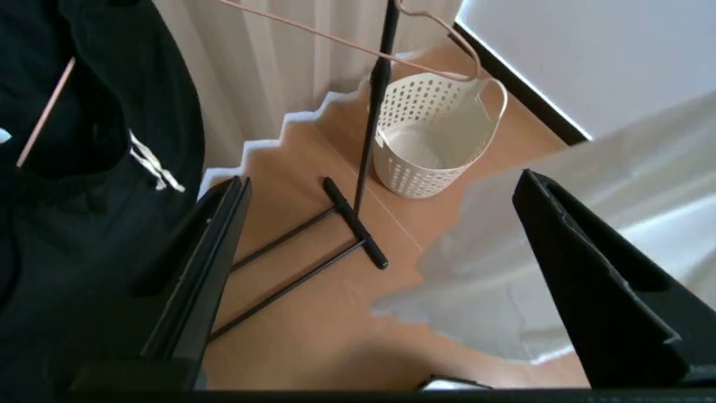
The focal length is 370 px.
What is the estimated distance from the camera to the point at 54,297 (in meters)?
0.372

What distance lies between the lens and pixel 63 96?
38.5 cm

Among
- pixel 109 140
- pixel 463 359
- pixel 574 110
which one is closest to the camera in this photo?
pixel 109 140

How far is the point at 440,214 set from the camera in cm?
142.3

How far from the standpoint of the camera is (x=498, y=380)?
46.29 inches

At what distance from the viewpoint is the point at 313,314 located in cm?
124.7

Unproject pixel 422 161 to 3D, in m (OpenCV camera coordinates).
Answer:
(0.268, -0.158, 1.481)

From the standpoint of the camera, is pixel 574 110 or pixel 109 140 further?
pixel 574 110

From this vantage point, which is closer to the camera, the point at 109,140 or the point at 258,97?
the point at 109,140

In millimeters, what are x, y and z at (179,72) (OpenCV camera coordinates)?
(-252, -184, 522)

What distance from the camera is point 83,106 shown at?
0.405 meters

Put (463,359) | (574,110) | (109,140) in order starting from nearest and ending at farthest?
(109,140) → (463,359) → (574,110)

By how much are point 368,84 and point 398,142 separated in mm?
336

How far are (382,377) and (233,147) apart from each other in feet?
3.074

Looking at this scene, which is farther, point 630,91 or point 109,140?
point 630,91

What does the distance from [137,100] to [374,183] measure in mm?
1057

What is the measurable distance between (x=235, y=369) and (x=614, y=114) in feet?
5.202

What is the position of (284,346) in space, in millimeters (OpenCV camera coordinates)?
(-233, 478, 1203)

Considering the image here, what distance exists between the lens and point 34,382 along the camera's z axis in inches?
16.12

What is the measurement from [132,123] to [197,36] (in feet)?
1.938

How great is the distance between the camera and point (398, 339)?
1.226m

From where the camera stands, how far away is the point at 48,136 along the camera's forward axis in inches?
14.89

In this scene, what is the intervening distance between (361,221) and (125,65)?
3.378 feet
